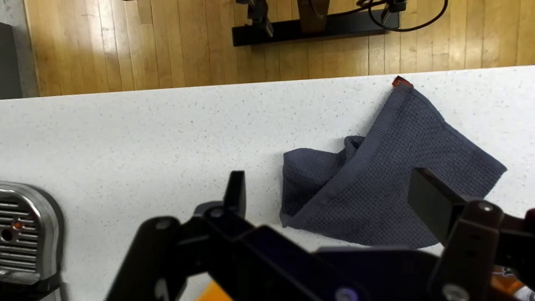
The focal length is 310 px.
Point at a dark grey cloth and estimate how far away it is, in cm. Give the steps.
Pixel: (346, 186)
Endpoints: (323, 234), (442, 118)
Span in the image = sqrt((442 - 323)**2 + (234 - 118)**2) = 166 px
True span ~ 19.7 cm
Depth = focal length * true span / span in the image = 310 * 19.7 / 166 = 36.8 cm
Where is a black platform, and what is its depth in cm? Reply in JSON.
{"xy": [348, 25], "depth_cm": 114.5}
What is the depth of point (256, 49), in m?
1.337
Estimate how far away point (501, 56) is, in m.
1.210
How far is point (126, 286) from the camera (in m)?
0.081
